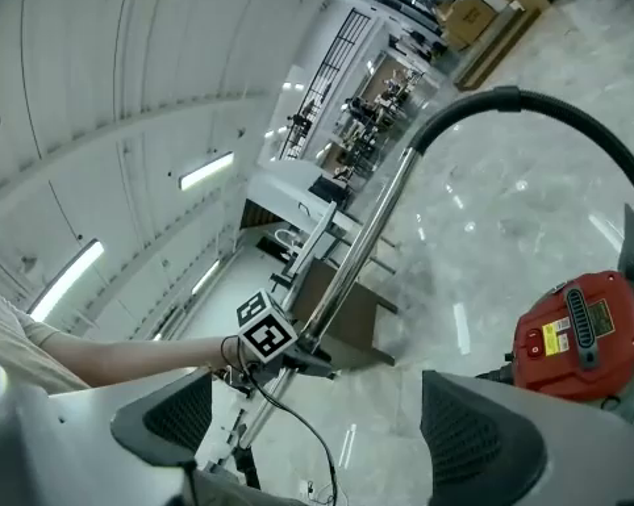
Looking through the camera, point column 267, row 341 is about 0.26m away.
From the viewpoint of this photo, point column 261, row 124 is 3.74m away.
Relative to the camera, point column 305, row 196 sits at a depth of 4.38m.
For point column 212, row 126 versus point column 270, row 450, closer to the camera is point column 270, row 450.
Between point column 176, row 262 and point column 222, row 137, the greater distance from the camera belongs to point column 176, row 262.
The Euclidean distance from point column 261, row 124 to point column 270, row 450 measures 5.38m.
